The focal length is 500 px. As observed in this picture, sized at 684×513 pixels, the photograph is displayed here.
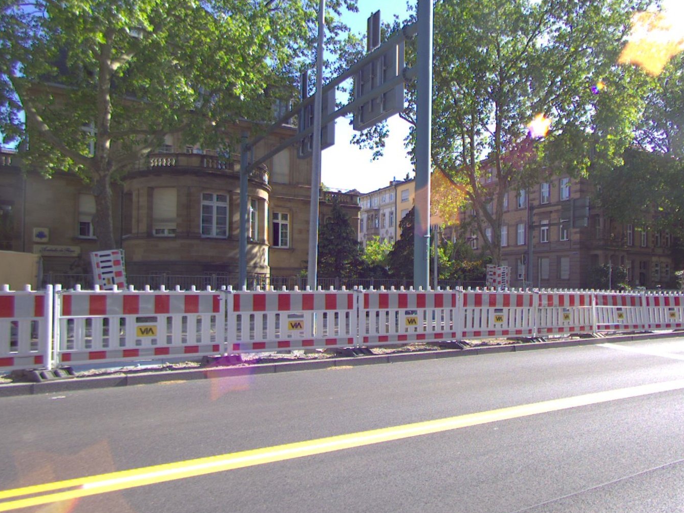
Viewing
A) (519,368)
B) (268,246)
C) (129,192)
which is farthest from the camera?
(268,246)

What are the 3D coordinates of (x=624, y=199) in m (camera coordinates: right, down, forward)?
(21.29, -4.14, 37.36)

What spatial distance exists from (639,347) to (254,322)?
46.0ft

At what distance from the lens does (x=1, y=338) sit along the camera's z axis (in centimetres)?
1497

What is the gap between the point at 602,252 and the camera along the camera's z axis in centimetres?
4533

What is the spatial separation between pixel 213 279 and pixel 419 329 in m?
18.6

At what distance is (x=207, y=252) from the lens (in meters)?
25.6

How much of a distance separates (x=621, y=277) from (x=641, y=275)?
8.77 m

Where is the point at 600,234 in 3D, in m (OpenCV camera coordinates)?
(23.35, -1.95, 44.89)

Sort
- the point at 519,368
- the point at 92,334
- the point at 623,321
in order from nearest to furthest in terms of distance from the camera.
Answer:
the point at 519,368 < the point at 623,321 < the point at 92,334

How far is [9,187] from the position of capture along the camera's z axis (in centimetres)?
2959

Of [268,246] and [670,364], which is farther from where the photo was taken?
[268,246]

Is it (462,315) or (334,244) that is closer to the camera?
(462,315)

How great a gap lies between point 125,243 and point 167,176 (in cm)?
421

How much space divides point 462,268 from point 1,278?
88.2 feet

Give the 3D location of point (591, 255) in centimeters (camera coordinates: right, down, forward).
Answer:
(2353, -10, 4672)

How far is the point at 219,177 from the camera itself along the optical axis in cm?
2605

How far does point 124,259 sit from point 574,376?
23.8 metres

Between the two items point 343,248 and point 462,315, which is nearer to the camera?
point 462,315

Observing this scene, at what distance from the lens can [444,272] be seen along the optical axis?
3347cm

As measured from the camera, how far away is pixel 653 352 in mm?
9493

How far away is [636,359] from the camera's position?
346 inches

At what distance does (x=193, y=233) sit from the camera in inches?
998
